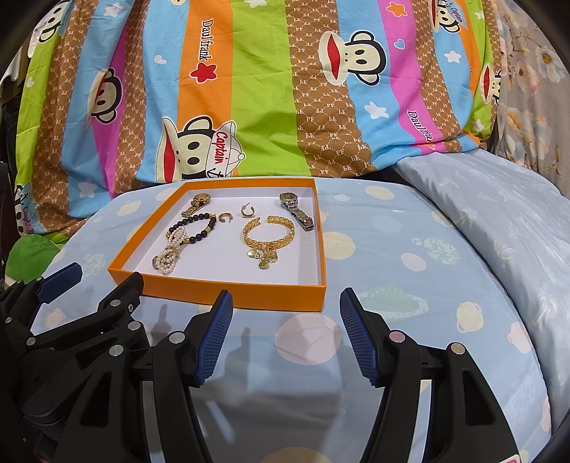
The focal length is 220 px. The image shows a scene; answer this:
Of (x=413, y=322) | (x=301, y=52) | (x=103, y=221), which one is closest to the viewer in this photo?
(x=413, y=322)

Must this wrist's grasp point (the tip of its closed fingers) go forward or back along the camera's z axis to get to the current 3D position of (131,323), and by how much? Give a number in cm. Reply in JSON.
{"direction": "back", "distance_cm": 4.9}

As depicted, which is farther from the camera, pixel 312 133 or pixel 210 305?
pixel 312 133

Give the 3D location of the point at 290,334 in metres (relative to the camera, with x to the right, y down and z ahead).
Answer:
(0.003, 0.070, 0.153)

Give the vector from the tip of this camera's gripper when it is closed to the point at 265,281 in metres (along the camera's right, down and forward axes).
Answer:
(-0.020, 0.001, 0.069)

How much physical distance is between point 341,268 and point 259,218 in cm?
11.6

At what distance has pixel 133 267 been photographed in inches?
7.92

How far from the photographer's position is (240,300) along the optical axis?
16.4cm

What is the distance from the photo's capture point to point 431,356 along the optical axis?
63 millimetres

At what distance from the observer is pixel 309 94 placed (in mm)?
435

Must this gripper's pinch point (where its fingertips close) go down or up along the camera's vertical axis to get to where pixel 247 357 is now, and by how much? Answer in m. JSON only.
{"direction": "down", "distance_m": 0.046}

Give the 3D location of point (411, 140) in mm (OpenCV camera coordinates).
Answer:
(290, -231, 414)

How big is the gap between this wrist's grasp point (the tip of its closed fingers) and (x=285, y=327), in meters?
0.042

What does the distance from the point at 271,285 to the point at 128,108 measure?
0.665 meters

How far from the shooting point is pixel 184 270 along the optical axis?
0.685 ft

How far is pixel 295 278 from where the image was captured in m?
0.199

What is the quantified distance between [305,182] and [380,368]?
0.924 feet

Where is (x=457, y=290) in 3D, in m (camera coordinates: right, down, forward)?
(0.173, 0.051, 0.170)

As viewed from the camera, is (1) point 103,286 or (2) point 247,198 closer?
(1) point 103,286

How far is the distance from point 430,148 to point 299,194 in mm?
379

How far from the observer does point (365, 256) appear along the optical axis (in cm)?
21.9

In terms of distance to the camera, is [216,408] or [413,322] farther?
[413,322]

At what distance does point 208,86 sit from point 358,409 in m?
0.604

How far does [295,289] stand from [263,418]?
93 millimetres

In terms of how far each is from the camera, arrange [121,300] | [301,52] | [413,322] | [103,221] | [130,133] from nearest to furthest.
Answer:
[121,300]
[413,322]
[103,221]
[301,52]
[130,133]

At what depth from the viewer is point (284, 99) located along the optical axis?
42.5cm

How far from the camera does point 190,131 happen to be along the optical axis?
417mm
